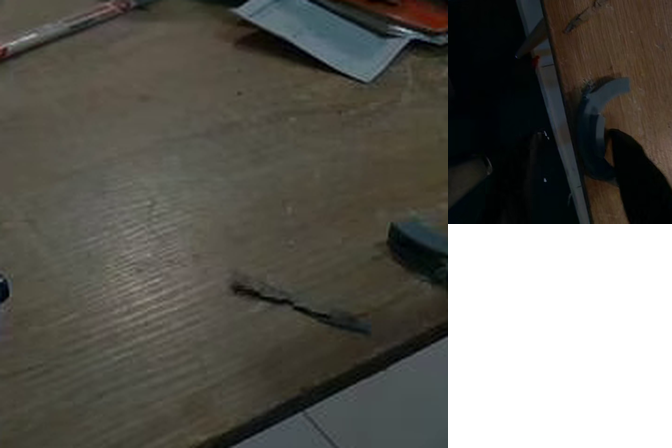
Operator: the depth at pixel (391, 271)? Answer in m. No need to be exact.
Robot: 0.26 m
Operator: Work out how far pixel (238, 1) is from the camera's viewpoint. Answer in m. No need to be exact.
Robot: 0.44 m
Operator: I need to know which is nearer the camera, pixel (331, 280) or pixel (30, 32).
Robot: Pixel (331, 280)
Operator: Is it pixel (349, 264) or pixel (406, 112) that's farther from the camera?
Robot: Pixel (406, 112)
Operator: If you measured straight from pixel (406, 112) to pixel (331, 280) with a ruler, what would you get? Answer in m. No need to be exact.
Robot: 0.12 m
